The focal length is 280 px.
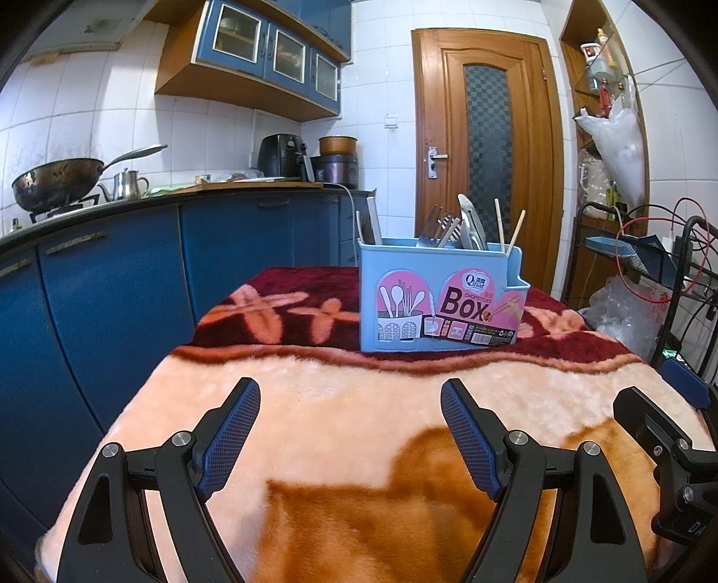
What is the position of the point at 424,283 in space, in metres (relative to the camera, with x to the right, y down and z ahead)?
(0.066, -0.021, 0.248)

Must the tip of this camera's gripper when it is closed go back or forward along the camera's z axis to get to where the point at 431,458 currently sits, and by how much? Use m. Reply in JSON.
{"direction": "forward", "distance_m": 0.021}

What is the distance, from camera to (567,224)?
3.714 ft

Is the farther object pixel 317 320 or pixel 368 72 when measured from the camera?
pixel 368 72

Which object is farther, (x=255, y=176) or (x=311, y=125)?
(x=311, y=125)

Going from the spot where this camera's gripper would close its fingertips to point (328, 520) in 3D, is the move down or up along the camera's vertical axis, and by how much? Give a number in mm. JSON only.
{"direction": "down", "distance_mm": 76}

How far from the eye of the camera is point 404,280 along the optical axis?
9.79 inches

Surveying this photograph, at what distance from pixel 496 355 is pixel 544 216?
4.599 feet

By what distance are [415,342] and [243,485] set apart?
20.5 cm

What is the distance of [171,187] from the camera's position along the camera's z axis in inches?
33.61

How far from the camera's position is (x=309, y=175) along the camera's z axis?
3.861 feet

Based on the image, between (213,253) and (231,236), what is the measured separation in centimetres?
8.1

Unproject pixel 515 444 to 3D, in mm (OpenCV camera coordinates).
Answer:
(49, 42, 66)

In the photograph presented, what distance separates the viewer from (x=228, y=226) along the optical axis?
2.350ft

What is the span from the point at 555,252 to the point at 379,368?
151.9 centimetres

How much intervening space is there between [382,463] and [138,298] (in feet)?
2.072

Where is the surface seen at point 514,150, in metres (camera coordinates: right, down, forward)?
(0.864, -0.841, 1.129)

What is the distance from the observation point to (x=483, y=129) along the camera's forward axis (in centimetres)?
114.4

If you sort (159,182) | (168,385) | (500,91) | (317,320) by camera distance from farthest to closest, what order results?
(500,91)
(159,182)
(317,320)
(168,385)

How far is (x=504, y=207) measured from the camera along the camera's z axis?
1.268 metres

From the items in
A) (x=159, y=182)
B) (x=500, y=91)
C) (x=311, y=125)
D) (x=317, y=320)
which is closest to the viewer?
(x=317, y=320)

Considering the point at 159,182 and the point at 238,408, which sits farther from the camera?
the point at 159,182

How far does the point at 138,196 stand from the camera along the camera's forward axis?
0.726m

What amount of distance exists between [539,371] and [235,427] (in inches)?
10.48

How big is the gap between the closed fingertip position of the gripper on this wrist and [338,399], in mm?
83

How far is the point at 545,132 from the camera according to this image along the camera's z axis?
1.008 meters

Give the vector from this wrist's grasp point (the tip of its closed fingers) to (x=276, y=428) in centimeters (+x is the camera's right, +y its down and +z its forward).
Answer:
(-5.3, 4.9, 4.3)
